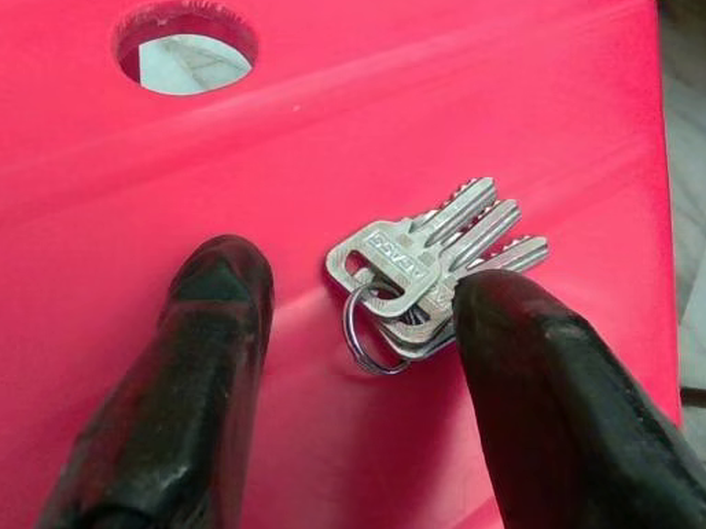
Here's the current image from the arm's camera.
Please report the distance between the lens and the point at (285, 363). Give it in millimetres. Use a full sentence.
The depth of the point at (285, 363) is 101mm.

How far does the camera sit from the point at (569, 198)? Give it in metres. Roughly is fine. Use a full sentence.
In this image, the depth of the point at (569, 198) is roughly 0.14m.

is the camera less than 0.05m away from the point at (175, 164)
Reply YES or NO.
NO

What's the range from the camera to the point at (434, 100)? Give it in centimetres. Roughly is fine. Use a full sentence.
The point at (434, 100) has a depth from the camera of 14cm.

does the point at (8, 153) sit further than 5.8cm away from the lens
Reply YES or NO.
YES

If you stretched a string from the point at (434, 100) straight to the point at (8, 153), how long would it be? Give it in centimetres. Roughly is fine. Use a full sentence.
The straight-line distance between the point at (434, 100) and the point at (8, 153) is 9cm.

